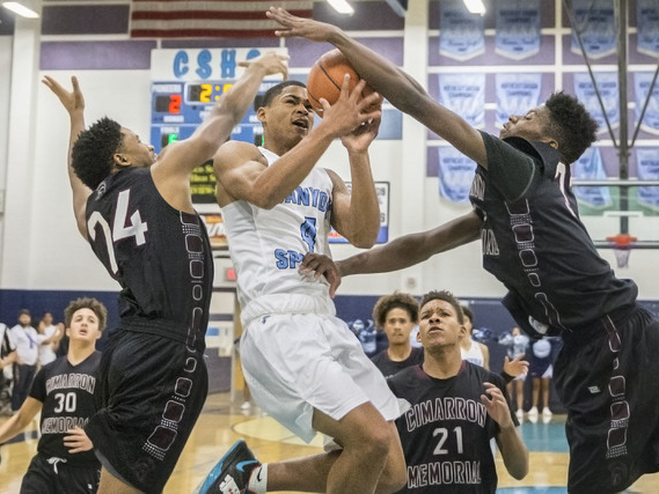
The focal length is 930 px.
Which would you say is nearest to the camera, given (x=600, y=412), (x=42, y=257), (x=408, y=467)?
(x=600, y=412)

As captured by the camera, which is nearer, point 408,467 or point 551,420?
point 408,467

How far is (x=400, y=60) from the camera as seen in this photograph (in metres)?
17.9

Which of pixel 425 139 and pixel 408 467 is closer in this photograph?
pixel 408 467

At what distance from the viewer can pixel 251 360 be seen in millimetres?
4204

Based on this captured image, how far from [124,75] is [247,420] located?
25.4 feet

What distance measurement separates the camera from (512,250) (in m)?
4.12

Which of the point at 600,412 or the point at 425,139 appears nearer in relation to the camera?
the point at 600,412

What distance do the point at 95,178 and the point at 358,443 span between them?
186 cm

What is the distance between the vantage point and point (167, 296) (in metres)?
4.22

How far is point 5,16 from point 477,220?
1695 cm

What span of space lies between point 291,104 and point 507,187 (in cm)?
123

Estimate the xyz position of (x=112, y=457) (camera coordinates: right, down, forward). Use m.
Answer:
(-0.94, 0.92, 4.05)

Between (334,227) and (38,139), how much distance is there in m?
15.7

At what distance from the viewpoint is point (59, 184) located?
1892 cm

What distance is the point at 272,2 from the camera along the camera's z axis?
16831 millimetres

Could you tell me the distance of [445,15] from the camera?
59.0 ft

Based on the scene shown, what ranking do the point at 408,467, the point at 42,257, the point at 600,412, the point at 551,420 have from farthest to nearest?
the point at 42,257, the point at 551,420, the point at 408,467, the point at 600,412

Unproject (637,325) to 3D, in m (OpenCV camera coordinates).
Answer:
(1.37, 0.35, 4.13)

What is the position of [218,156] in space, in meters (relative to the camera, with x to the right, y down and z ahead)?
(-0.52, -0.42, 4.33)

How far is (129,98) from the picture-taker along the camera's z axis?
18638 mm

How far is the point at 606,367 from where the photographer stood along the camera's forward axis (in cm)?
409

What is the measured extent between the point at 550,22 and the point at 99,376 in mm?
14976
